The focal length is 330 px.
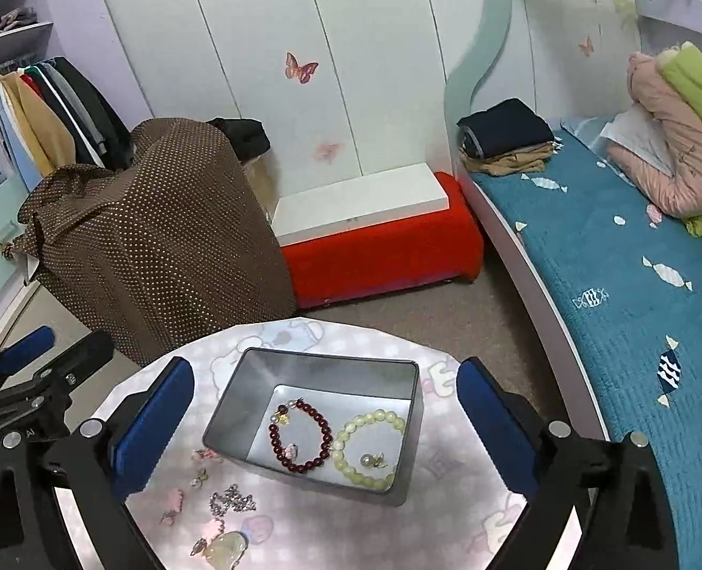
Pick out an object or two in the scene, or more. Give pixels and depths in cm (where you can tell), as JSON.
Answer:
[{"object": "brown dotted cloth", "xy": [154, 241], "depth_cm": 56.9}, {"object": "dark red bead bracelet", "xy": [300, 435]}, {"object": "red bench", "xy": [378, 241], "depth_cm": 109.0}, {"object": "grey metal tin", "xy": [325, 477]}, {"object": "pale green bead bracelet", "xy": [367, 449]}, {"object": "blue cover", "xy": [618, 267]}]

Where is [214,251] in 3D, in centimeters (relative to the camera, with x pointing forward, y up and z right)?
(75.9, 8.1, -33.6)

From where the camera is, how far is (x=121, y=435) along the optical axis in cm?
6.2

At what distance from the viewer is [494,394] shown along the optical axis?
0.286 ft

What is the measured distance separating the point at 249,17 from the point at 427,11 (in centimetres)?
63.3

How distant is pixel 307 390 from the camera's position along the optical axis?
0.972ft

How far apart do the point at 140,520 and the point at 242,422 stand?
0.169 meters

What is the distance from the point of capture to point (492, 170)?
971 mm

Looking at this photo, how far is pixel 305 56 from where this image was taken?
95.3 cm

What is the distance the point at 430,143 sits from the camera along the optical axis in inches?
47.42

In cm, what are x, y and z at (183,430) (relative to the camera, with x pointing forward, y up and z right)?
(28.8, -15.6, -17.2)

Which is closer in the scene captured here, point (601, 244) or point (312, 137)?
point (601, 244)

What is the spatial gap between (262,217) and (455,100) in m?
0.835

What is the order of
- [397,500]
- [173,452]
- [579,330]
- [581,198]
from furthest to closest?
[581,198] → [579,330] → [173,452] → [397,500]

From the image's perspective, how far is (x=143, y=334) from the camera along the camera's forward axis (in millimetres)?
774

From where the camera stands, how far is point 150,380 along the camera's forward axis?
347 mm

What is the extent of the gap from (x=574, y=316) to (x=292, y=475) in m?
0.640

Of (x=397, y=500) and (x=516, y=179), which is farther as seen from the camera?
(x=516, y=179)
